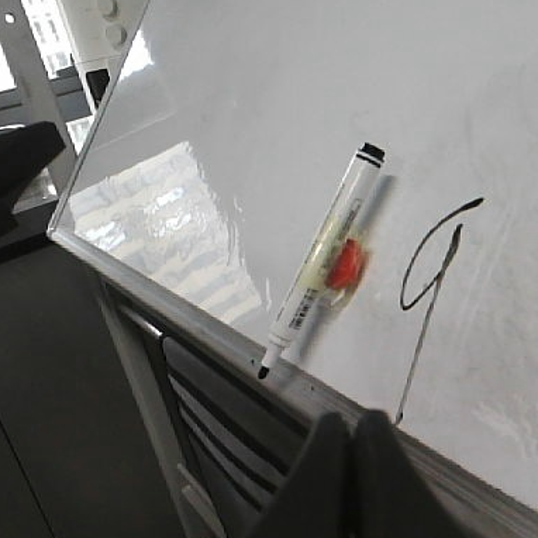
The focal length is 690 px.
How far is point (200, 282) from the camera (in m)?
0.513
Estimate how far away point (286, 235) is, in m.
0.437
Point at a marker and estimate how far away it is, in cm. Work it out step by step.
Location: (307, 289)
Opposite edges: (264, 378), (376, 146)
Apparent span = √((376 − 264)² + (378 − 146)²) = 258 px
True span ≈ 13.7 cm
Depth = focal length × true span ÷ apparent span = 690 × 13.7 ÷ 258 = 36.6 cm
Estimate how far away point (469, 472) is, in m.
0.273
